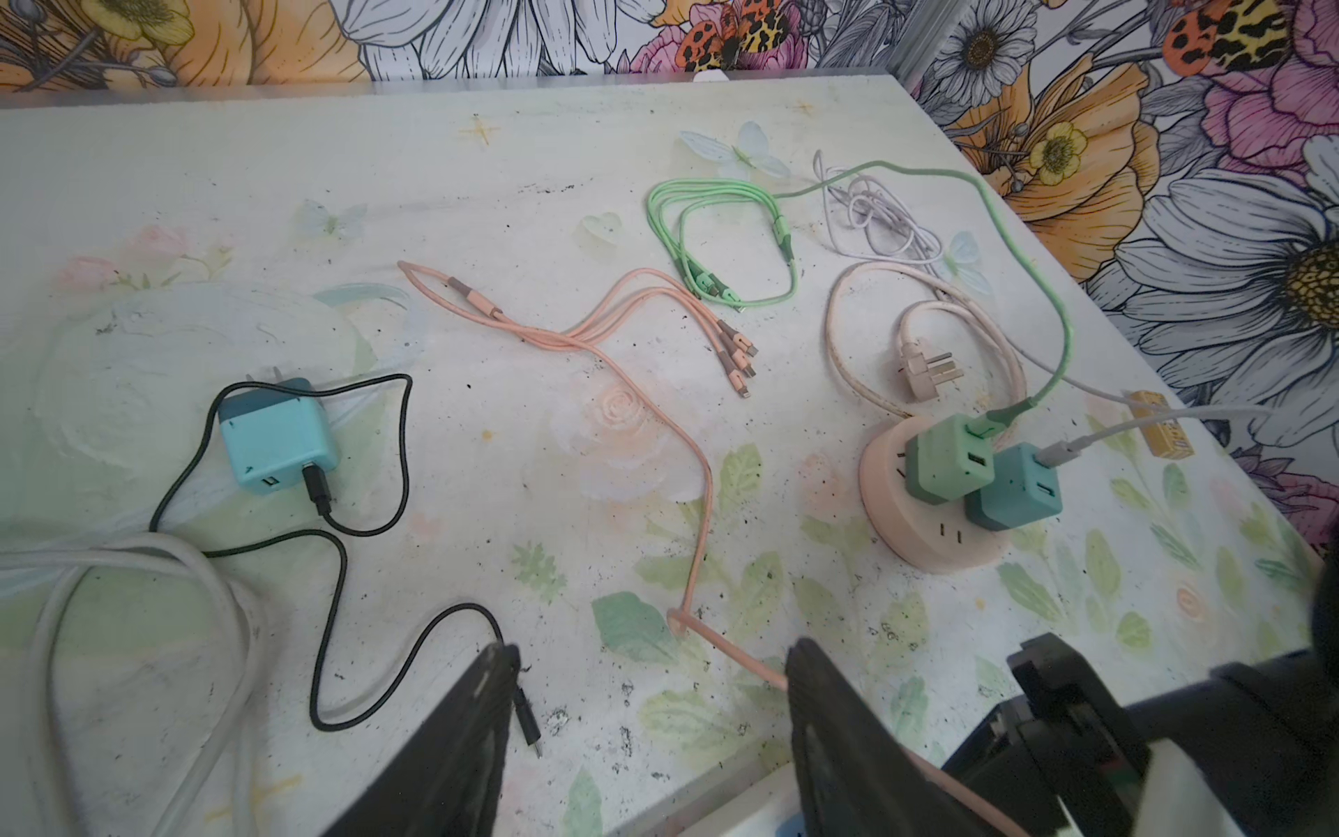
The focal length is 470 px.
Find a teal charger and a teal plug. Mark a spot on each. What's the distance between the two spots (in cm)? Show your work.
Teal charger: at (272, 425), depth ~ 23.8 cm
Teal plug: at (1020, 498), depth ~ 28.4 cm
Gap in the image plane ~ 41.8 cm
Depth gap = 28.4 - 23.8 = 4.6 cm
Distance = sqrt(gap in the image plane**2 + depth gap**2) = sqrt(41.8**2 + 4.6**2) = 42.1 cm
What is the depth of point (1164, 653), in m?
0.34
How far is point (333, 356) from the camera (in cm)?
28.9
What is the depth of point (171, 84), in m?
0.37
